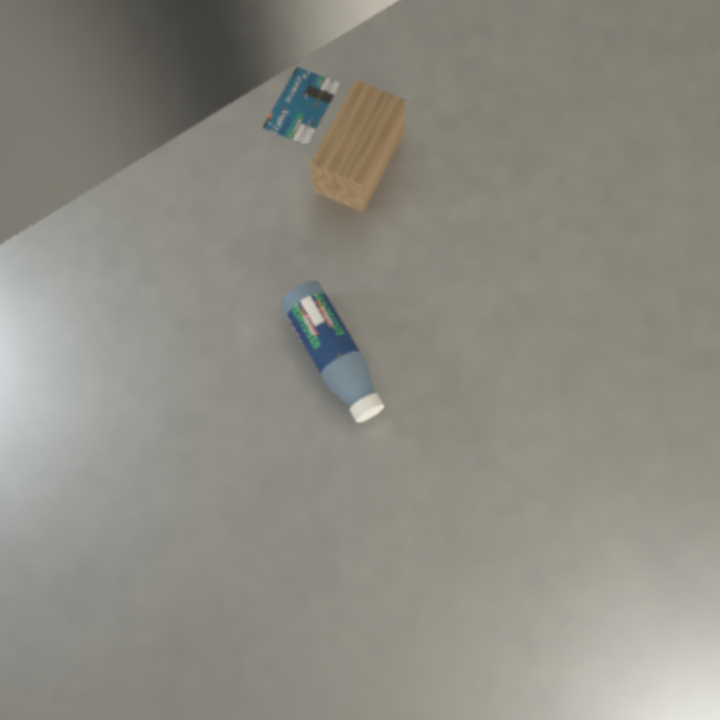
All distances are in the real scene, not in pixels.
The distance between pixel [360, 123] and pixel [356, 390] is 10.8 inches.
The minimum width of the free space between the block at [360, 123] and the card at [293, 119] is 1.3 inches.
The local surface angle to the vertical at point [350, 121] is 90°.
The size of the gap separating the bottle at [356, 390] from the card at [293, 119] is 6.8 inches.
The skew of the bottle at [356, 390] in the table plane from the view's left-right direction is 61°.
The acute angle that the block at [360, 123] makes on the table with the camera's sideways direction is 65°.
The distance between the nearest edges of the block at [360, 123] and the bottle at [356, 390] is 3.9 inches.
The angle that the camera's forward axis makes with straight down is 18°.
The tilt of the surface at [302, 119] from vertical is 90°.
